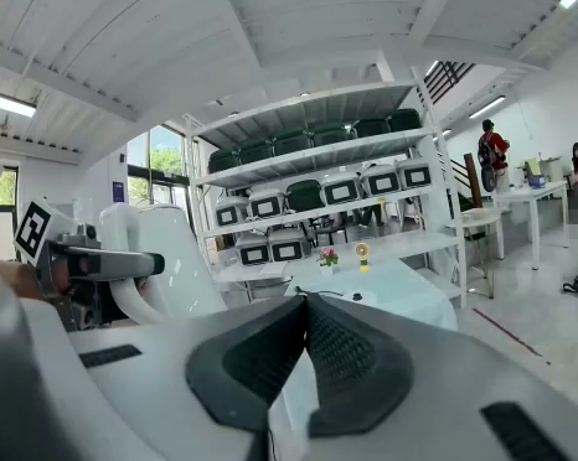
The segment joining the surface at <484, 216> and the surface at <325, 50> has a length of 2.38 m.
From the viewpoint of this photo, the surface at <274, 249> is 1.59 m away.
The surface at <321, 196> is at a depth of 1.43 m.
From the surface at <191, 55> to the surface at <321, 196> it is 2.22 m.
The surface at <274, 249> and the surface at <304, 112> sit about 1.21 m from each other.
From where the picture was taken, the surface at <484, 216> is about 1.08 m away.
